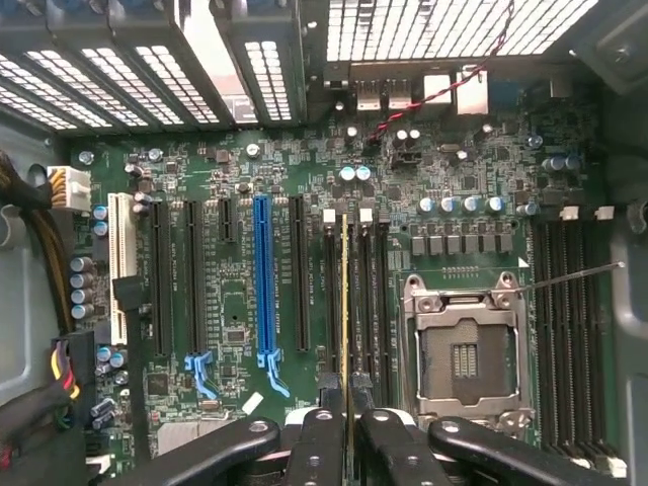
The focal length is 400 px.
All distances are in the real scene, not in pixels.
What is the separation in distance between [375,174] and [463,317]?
99 millimetres

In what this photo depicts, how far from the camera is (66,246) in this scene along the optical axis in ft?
0.754

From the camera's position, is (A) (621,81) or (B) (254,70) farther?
(A) (621,81)

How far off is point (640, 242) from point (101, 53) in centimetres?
28.2

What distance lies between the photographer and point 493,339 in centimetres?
23.5

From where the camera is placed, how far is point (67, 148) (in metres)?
0.239

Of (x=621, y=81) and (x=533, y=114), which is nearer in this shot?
(x=621, y=81)

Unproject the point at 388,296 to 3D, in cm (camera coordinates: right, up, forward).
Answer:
(3.8, -2.8, 23.4)

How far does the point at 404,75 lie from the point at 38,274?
0.231 metres

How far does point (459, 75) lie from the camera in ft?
0.697

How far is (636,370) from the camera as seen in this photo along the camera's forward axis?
0.225m

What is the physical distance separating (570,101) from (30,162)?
0.315m

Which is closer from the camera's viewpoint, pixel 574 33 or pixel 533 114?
pixel 574 33

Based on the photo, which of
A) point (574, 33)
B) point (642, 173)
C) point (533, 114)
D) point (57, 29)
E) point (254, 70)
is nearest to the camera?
point (57, 29)

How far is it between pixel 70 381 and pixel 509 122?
28.1cm

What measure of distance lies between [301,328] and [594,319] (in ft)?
0.575

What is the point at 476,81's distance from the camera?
212mm

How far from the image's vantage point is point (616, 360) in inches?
9.30

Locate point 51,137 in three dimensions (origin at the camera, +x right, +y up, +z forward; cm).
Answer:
(-15.8, 6.4, 22.9)

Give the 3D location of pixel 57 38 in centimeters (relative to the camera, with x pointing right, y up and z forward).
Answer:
(-9.3, 7.3, 13.7)

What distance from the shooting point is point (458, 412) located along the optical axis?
231 millimetres

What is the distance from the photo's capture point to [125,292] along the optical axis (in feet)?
0.707

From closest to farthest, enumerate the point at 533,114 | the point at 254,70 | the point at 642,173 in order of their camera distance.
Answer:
the point at 254,70 < the point at 642,173 < the point at 533,114
